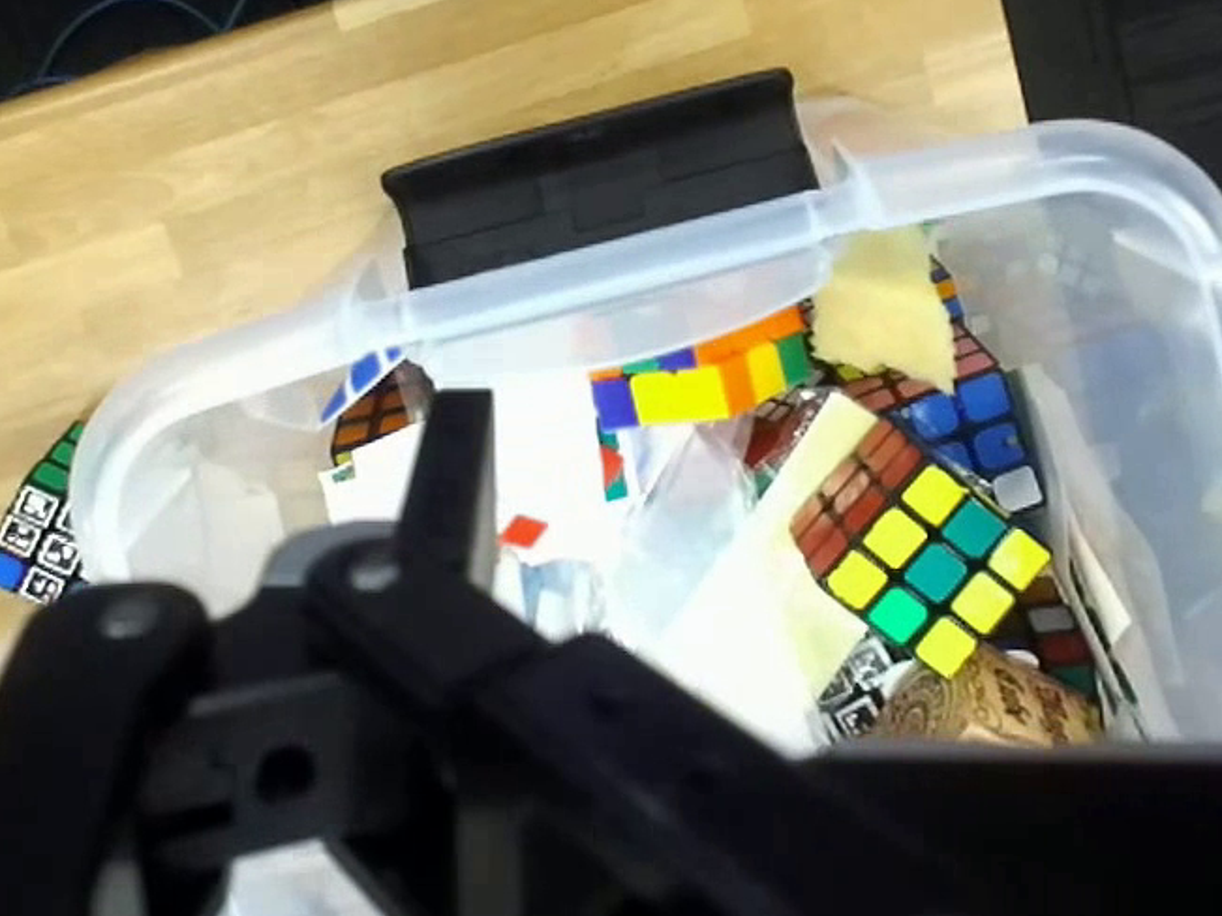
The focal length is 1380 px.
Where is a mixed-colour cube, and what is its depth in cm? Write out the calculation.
Position in the image: (918, 556)
Edge pixels: (824, 477), (1000, 622)
Apparent size = sqrt((1000 - 824)^2 + (622 - 477)^2) = 228 px
True size: about 7.5 cm
Depth = focal length * true size / apparent size = 1380 * 7.5 / 228 = 45.4 cm
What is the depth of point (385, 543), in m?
0.118
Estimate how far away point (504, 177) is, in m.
0.360
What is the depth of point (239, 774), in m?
0.112
